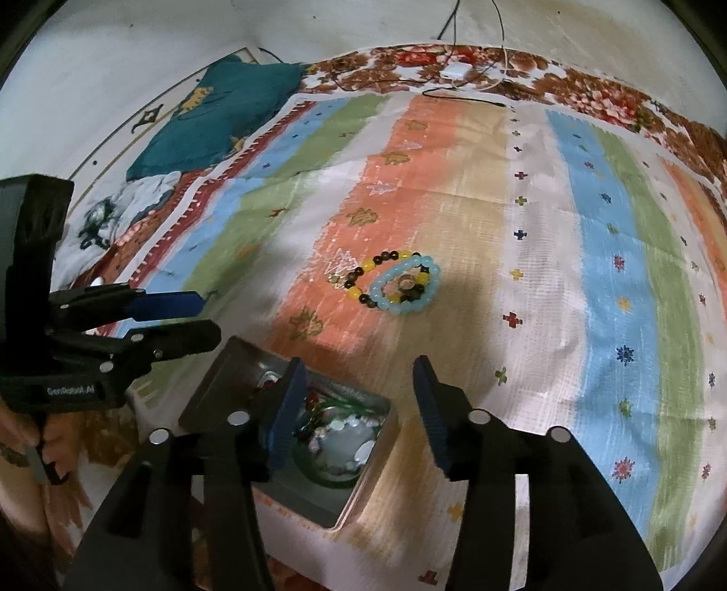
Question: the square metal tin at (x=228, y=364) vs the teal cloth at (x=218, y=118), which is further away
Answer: The teal cloth is further away.

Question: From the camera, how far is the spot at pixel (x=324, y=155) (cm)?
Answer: 45.9 cm.

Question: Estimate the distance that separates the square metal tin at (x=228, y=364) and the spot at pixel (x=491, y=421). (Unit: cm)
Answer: Around 20.0 cm, point to point.

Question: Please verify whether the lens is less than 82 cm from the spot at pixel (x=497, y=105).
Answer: yes

